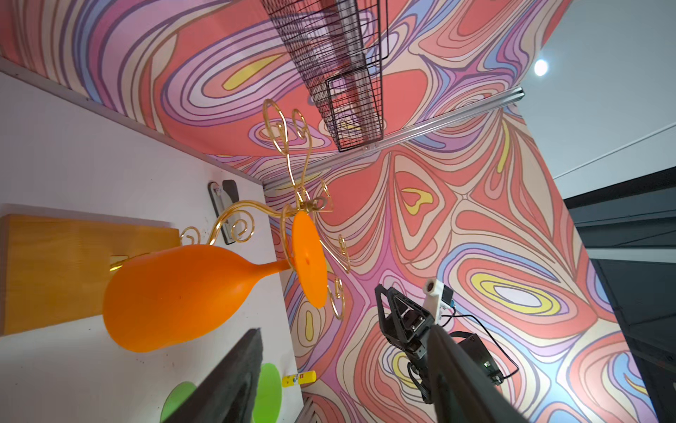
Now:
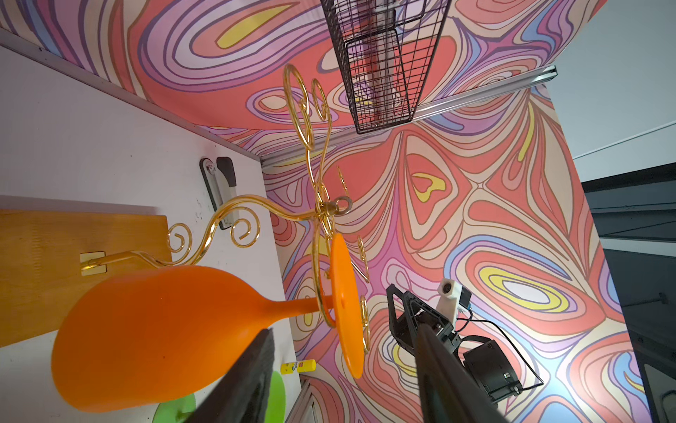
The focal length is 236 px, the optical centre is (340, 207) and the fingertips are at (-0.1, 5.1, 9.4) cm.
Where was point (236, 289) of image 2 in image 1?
[228, 258]
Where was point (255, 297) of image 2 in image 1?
[243, 263]
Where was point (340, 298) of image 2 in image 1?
[305, 256]
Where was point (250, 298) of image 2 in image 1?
[239, 264]
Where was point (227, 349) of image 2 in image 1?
[226, 299]
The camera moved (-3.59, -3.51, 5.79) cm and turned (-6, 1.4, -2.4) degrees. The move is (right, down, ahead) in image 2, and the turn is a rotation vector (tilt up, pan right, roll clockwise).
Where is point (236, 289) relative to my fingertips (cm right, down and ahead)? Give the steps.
Match in image 1: (228, 258)
Lens distortion: small
With the camera's turn undone = (228, 258) rotated by (6, -1.4, 2.4) degrees = (221, 228)
Disparity in y = 228 - 289 = -61 px
Pixels from centre = 228 - 207 = 21 px
Depth = (focal length * move down - pixels from centre * move ahead) / disparity = (236 * (-3.51) - 21 * 5.79) / (-61) = (-828.36 - 121.59) / (-61) = -949.95 / (-61) = 15.6 cm
Right of the camera: about -6.9 cm
Down from the camera: about 5.1 cm
From the fingertips = (right, down, depth) - fingertips = (-6.9, 5.1, 15.6) - (-0.1, 5.1, 9.4) = (-6.8, 0.0, 6.2) cm
Is that point where the fingertips would close? no
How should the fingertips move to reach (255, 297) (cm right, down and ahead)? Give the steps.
Match in image 1: (243, 263)
Lens distortion: small
With the camera's turn undone = (243, 263) rotated by (6, -1.4, 2.4) degrees = (236, 234)
Disparity in y = 234 - 297 = -63 px
Pixels from centre = 234 - 207 = 27 px
Depth = (focal length * move down - pixels from centre * move ahead) / disparity = (236 * (-3.51) - 27 * 5.79) / (-63) = (-828.36 - 156.33) / (-63) = -984.69 / (-63) = 15.6 cm
Right of the camera: about -5.6 cm
Down from the camera: about 5.5 cm
From the fingertips = (right, down, depth) - fingertips = (-5.6, 5.5, 15.6) - (-0.1, 5.1, 9.4) = (-5.5, 0.4, 6.2) cm
Is that point where the fingertips would close? no
